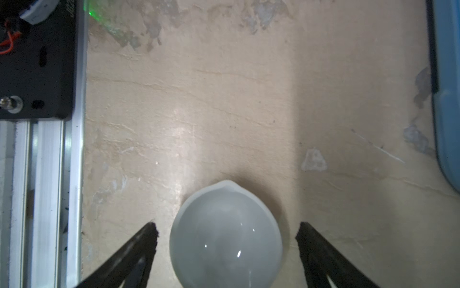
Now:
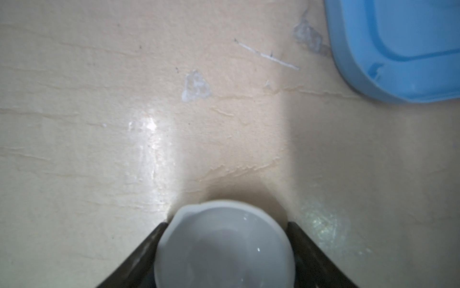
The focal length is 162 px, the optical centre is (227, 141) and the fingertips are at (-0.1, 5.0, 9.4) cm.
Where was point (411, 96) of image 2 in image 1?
out of view
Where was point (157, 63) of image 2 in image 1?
[285, 136]
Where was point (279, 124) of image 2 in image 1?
[382, 205]
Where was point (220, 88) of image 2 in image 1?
[334, 166]
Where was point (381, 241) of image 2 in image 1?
out of view
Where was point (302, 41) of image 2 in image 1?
[410, 140]
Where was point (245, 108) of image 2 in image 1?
[354, 186]
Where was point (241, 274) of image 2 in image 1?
out of view
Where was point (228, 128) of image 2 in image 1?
[337, 200]
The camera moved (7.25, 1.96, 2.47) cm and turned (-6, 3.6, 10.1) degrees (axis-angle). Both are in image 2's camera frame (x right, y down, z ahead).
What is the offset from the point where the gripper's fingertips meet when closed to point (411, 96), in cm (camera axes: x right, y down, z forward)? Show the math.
In image 1: out of view, so can't triangulate
Estimated depth ≈ 9.0 cm
Right of the camera = (x - centre x) * depth / focal length = (411 - 227) * 9.0 / 162 = 10.2 cm
Down from the camera = (y - centre y) * depth / focal length = (96 - 141) * 9.0 / 162 = -2.5 cm
Offset = (right, down, depth) - fingertips = (10.2, -2.5, 9.0) - (-0.1, 5.0, 9.4) = (10.3, -7.5, -0.4) cm
Between the fingers? no
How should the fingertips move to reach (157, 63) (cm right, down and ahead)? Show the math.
In image 1: (285, 136)
Lens distortion: small
With the camera's turn undone = (285, 136) rotated by (6, -3.6, -10.1) degrees = (271, 110)
Shift in x = 271 - 157 = 114 px
Pixels from centre = 271 - 227 = 44 px
Depth = (focal length * move right - pixels from centre * move ahead) / shift = (162 * 7.25 - 44 * 2.47) / 114 = (1174.5 - 108.68) / 114 = 1065.82 / 114 = 9.3 cm
Right of the camera ≈ -4.0 cm
Down from the camera ≈ -4.2 cm
Offset = (right, down, depth) - fingertips = (-4.0, -4.2, 9.3) - (-0.1, 5.0, 9.4) = (-3.9, -9.2, -0.1) cm
Between the fingers? no
